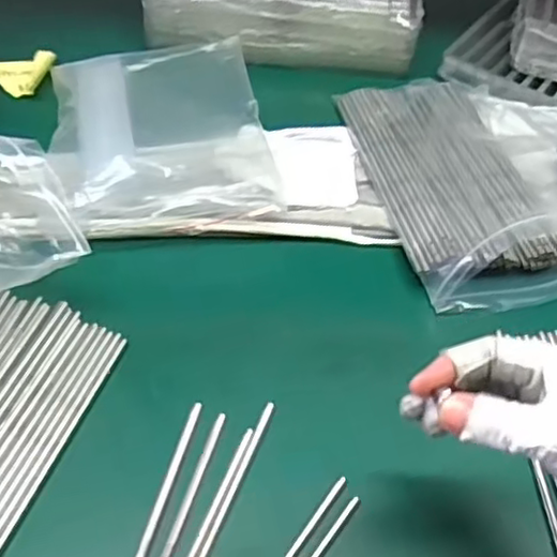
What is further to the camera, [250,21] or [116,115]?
[250,21]

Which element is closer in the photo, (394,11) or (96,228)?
(96,228)

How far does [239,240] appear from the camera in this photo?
1.934 ft

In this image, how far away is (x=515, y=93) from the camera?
0.713 m

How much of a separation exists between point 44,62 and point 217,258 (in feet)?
0.943

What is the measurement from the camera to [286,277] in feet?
1.864

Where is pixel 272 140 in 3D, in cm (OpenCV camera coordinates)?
(-0.5, -12.6, 65.9)

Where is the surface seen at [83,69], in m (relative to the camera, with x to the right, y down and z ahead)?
(-0.187, -0.200, 0.689)

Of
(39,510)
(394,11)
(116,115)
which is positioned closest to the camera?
(39,510)

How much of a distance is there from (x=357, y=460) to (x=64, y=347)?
214 mm

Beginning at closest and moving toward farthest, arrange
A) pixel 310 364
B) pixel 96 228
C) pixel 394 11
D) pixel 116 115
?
pixel 310 364 → pixel 96 228 → pixel 116 115 → pixel 394 11

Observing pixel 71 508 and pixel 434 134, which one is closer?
pixel 71 508

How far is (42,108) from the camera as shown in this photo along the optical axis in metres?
0.687

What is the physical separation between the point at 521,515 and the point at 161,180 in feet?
1.166

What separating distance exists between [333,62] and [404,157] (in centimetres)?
17.7

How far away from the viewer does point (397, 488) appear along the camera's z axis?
1.479 feet

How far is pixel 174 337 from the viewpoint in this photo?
0.512 metres

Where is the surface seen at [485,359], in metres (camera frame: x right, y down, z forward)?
(0.095, 0.037, 0.328)

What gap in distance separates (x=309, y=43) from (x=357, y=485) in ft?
1.550

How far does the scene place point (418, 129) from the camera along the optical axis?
66.3 centimetres

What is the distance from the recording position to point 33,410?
0.464 meters

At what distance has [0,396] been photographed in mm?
467

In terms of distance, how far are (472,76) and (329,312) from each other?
334mm
